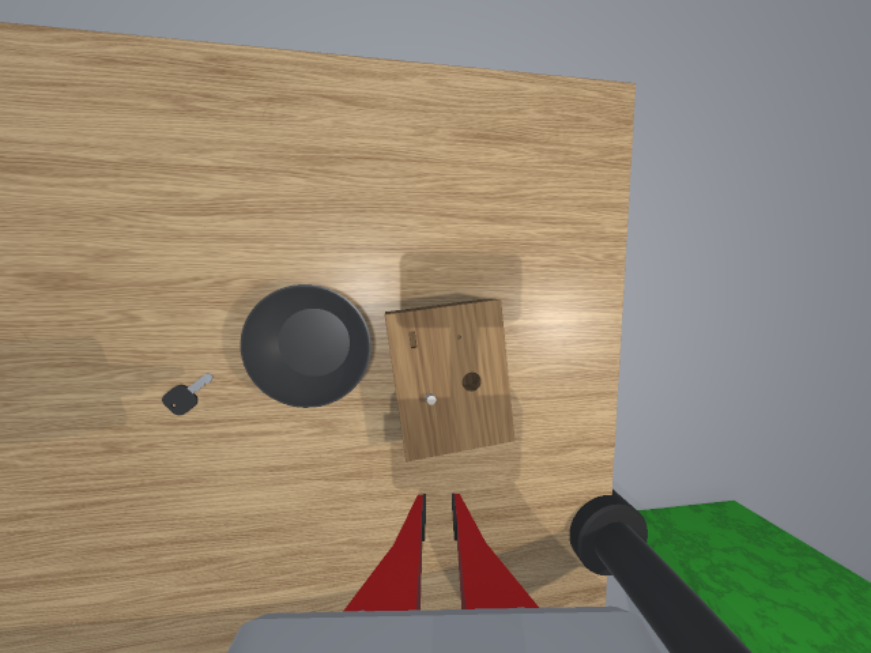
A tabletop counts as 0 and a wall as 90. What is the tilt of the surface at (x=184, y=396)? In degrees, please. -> 1
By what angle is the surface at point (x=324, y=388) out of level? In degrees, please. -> 47
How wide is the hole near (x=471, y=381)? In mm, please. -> 18
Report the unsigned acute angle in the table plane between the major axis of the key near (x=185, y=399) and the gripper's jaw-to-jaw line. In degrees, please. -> 37
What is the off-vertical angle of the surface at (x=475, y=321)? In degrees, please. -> 90
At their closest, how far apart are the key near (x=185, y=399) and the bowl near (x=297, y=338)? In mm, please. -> 50
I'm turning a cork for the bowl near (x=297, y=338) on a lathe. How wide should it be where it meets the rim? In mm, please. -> 111
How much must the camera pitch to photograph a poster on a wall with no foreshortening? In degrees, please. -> 80
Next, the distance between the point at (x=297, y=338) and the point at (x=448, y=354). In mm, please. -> 151
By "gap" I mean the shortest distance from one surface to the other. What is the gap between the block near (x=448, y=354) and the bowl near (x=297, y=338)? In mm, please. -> 16
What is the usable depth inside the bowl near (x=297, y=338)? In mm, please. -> 27
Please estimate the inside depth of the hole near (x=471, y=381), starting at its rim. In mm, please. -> 21
